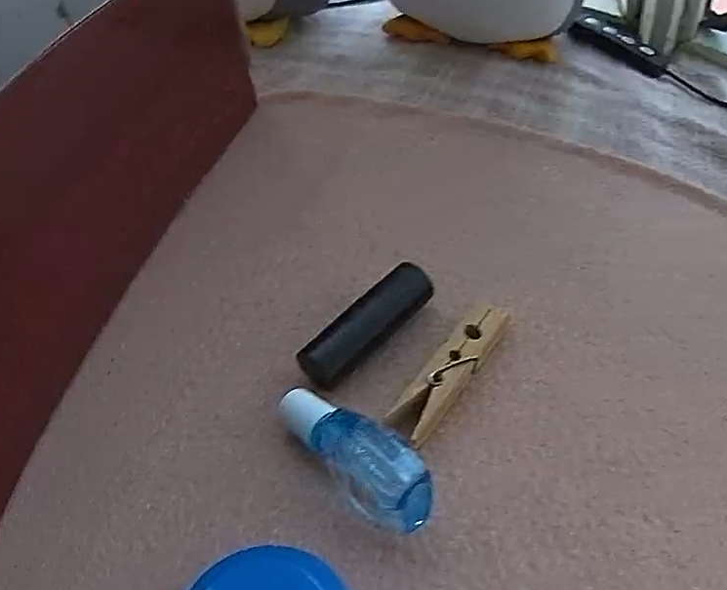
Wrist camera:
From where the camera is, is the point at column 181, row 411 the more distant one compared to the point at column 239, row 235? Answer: no
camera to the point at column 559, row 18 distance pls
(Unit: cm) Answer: 32.3 cm
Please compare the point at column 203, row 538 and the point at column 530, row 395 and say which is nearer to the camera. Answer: the point at column 203, row 538
